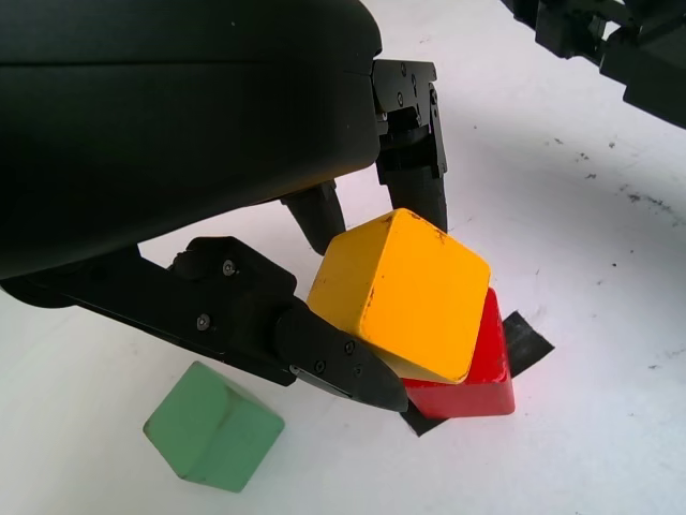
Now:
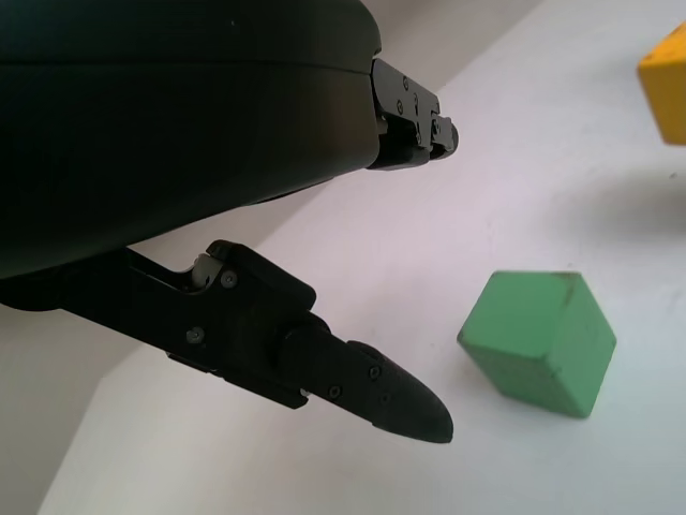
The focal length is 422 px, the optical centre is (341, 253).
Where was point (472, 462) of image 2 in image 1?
[161, 477]
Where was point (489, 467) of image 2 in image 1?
[170, 484]
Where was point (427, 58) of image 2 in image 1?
out of view
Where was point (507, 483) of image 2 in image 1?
[177, 500]
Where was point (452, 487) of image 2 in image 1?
[143, 493]
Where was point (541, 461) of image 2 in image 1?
[203, 490]
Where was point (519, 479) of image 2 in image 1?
[185, 499]
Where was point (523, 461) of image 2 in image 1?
[192, 486]
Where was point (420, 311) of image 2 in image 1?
hidden
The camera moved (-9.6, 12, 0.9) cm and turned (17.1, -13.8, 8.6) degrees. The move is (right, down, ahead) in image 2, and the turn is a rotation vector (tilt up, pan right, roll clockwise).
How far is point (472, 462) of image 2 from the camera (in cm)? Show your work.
In image 1: (161, 477)
Lens distortion: small
With the camera's turn undone = (161, 477) rotated by (-17.1, 13.8, -8.6) degrees = (294, 673)
Shift in y = 673 − 462 = 211 px
Pixels from centre = 673 − 253 = 420 px
Depth = (focal length × move down − pixels from centre × move ahead) ÷ shift = (422 × 12 − 420 × 0.9) ÷ 211 = (5064 − 378) ÷ 211 = 4686 ÷ 211 = 22.2 cm
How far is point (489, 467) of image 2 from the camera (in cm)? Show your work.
In image 1: (170, 484)
Lens distortion: small
With the camera's turn undone = (170, 484) rotated by (-17.1, 13.8, -8.6) degrees = (305, 684)
Shift in y = 684 − 467 = 217 px
Pixels from centre = 684 − 253 = 431 px
Depth = (focal length × move down − pixels from centre × move ahead) ÷ shift = (422 × 12 − 431 × 0.9) ÷ 217 = (5064 − 387.9) ÷ 217 = 4676.1 ÷ 217 = 21.5 cm
